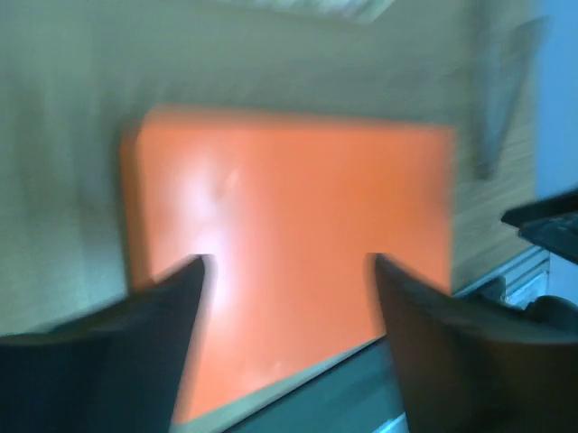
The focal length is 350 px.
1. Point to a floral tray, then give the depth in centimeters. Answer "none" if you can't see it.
none
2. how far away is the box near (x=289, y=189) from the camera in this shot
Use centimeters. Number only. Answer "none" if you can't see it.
26.9
